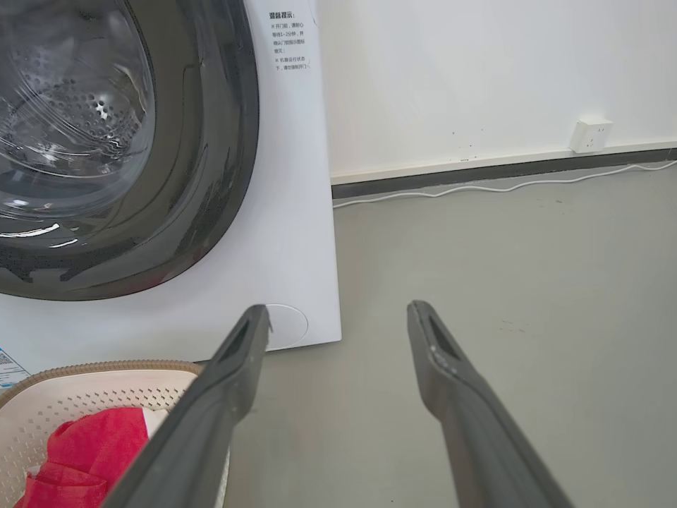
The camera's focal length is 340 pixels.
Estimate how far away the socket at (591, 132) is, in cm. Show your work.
True size ≈ 10.3 cm
Endpoints: (585, 152), (596, 118)
Size in the image = √((596 - 585)² + (152 - 118)²) = 36 px
Distance from the camera = focal length × true size / size in the image = 340 × 10.3 / 36 = 97.3 cm
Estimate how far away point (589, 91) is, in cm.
96.8
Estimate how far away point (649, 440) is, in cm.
47.5
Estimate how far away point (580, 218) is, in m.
0.915
